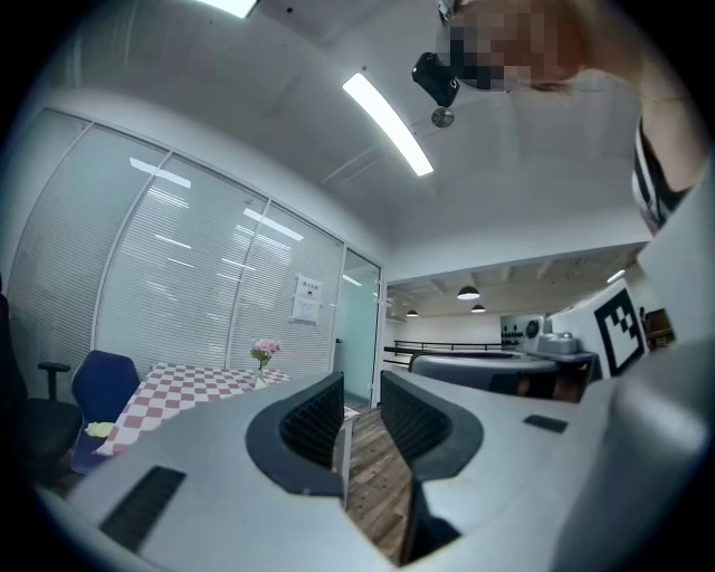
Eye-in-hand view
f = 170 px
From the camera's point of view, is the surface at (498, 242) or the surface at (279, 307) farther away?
the surface at (498, 242)
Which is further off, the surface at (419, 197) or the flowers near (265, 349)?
the surface at (419, 197)
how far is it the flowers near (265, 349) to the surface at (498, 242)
2.86m
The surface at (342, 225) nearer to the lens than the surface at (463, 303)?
yes
